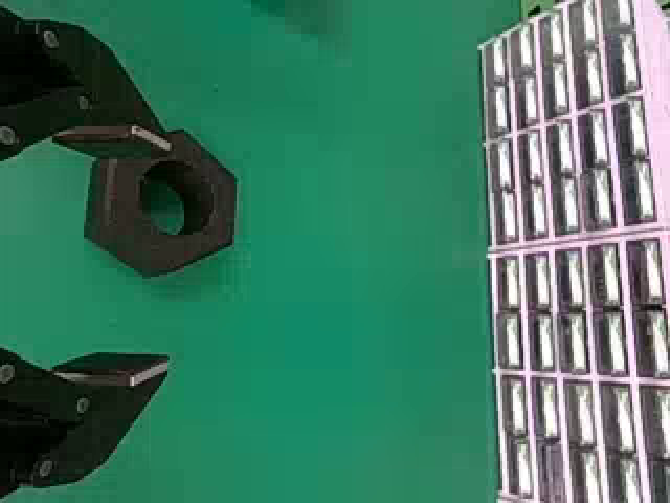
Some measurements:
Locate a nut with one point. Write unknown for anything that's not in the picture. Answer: (x=214, y=214)
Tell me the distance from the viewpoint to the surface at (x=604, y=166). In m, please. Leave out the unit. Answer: 0.527
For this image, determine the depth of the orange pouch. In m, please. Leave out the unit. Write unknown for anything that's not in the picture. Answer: unknown
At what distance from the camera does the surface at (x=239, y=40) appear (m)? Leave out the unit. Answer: 0.408
